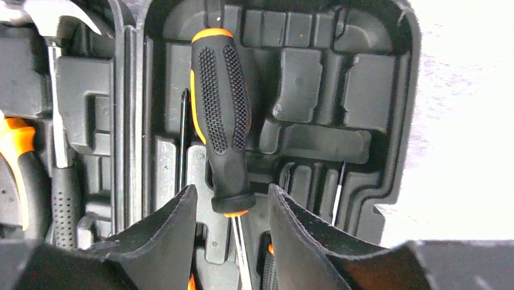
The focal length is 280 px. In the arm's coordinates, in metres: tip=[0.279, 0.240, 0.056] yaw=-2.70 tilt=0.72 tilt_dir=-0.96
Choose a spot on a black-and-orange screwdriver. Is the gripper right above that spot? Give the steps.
Black-and-orange screwdriver: at (220, 124)
Going straight down, the gripper lands at: (232, 191)
Gap right in the picture ≈ -0.006 m
Gap up in the picture ≈ 0.035 m
Picture right, in the arm's axes = (cos(yaw), sin(yaw)) = (cos(-2.70), sin(-2.70)) = (-0.904, -0.427)
Picture up, in the arm's axes = (-sin(yaw), cos(yaw)) = (0.427, -0.904)
Move = gap right × picture right + gap up × picture up = -0.006 × (-0.904, -0.427) + 0.035 × (0.427, -0.904) = (0.020, -0.029) m
New position = tip + move = (0.279, 0.240) + (0.020, -0.029) = (0.299, 0.211) m
Distance to move = √(0.020² + (-0.029)²) = 0.035 m
Lined up (within 0.02 m)? 0.035 ≥ 0.02, so no
